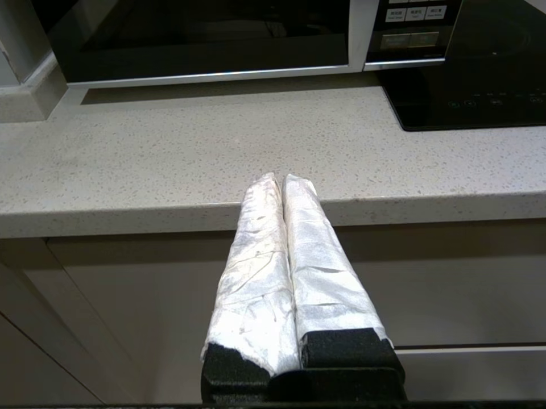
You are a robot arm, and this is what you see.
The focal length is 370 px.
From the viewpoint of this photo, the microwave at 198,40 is 443 mm away.
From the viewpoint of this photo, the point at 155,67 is 464 mm away.
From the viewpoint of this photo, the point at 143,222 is 375 mm away.
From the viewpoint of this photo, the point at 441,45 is 457 mm away.
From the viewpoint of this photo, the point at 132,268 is 441 mm away.
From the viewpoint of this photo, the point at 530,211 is 376 mm away.
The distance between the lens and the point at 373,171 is 386 mm.
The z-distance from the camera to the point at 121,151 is 425 mm.
